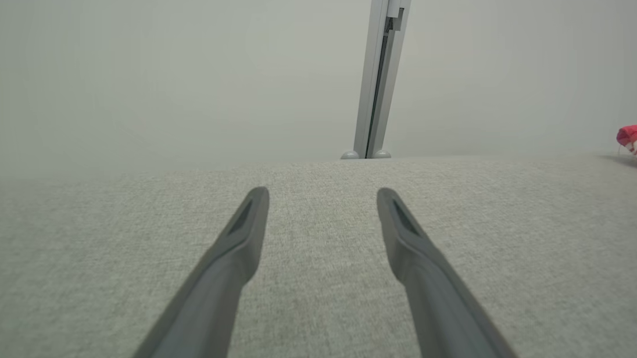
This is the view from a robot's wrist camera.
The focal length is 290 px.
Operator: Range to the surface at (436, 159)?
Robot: The camera's distance to the surface at (436, 159) comes out to 28.1 cm.
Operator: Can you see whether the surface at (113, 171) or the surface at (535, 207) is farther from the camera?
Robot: Checking the surface at (113, 171) against the surface at (535, 207), the farther from the camera turns out to be the surface at (113, 171).
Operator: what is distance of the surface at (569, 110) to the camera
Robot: The range from the camera to the surface at (569, 110) is 62.6 cm.
